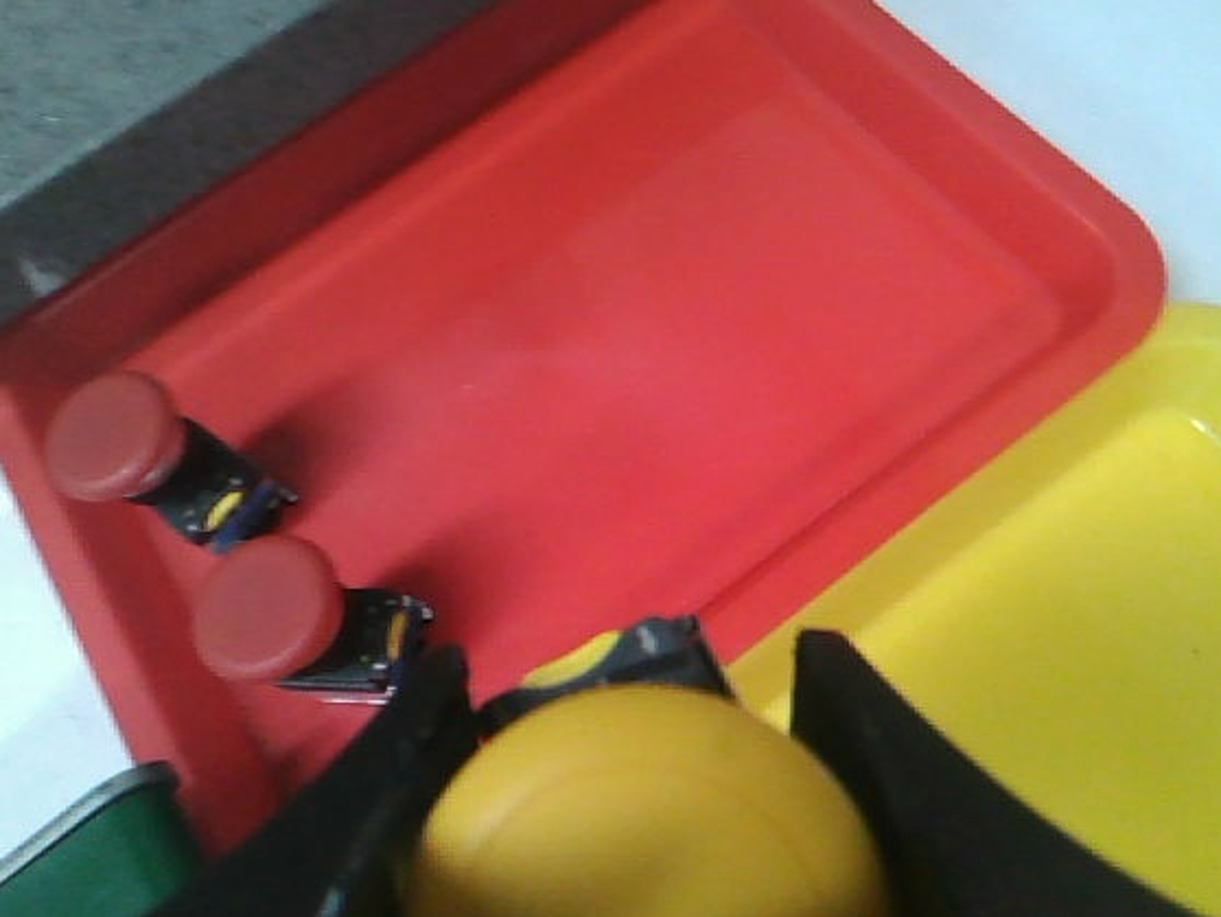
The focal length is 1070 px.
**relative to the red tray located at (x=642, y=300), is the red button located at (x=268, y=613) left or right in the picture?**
left

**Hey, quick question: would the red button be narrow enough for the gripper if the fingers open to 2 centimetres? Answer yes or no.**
no

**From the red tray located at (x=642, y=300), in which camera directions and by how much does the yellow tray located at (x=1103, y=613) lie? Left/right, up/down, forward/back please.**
right: 13.0 centimetres, down: 9.8 centimetres, back: 7.1 centimetres

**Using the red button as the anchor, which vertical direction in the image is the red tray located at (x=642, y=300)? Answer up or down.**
up

